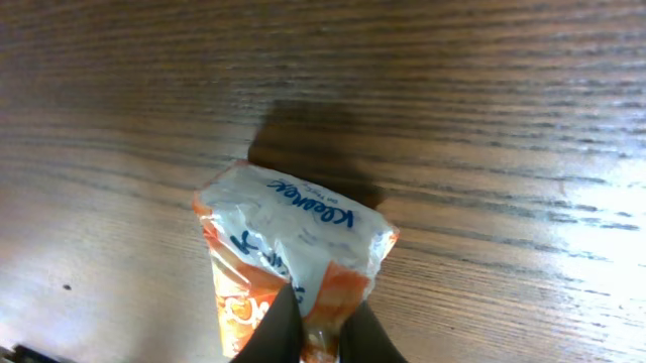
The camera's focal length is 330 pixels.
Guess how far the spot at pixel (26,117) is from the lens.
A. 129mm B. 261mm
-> A
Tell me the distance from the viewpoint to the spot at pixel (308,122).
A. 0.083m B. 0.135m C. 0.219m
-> A
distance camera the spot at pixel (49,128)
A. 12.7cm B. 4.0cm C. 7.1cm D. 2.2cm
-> A
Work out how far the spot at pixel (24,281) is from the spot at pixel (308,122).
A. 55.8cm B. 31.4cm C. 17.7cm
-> B
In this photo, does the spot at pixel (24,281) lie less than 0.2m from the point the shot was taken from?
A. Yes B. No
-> B
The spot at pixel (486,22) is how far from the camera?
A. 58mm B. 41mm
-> A
